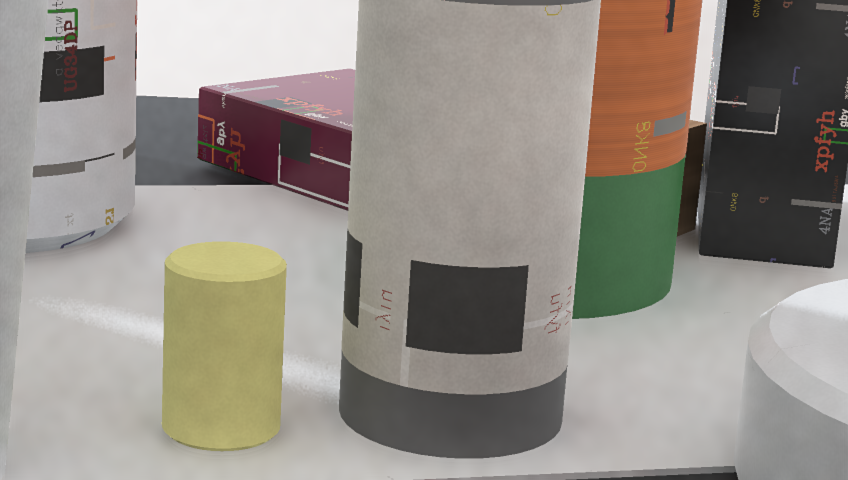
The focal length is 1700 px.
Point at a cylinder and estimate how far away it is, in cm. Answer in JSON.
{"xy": [223, 345], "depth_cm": 35.7}
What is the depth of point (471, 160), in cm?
35.0
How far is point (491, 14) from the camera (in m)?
0.341
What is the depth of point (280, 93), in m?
0.593
